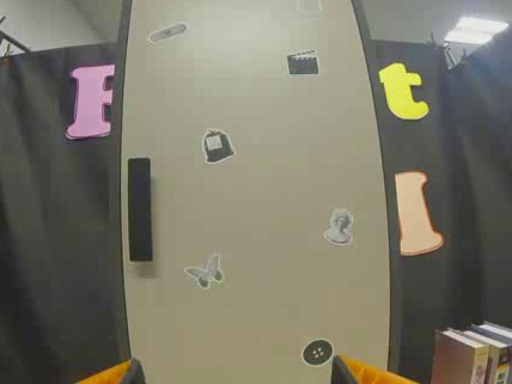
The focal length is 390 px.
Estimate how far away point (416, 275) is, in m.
1.16
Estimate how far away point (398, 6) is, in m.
2.48
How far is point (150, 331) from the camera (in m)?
0.46
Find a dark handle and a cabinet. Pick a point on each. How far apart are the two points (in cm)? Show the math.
Dark handle: at (140, 211), depth ≈ 47.4 cm
Cabinet: at (255, 213), depth ≈ 48.0 cm
Difference in the image plane ≈ 14.2 cm
Depth difference = 48.0 − 47.4 = 0.6 cm
Total distance = √(difference in the image plane² + depth difference²) = √(14.2² + 0.6²) = 14.2 cm
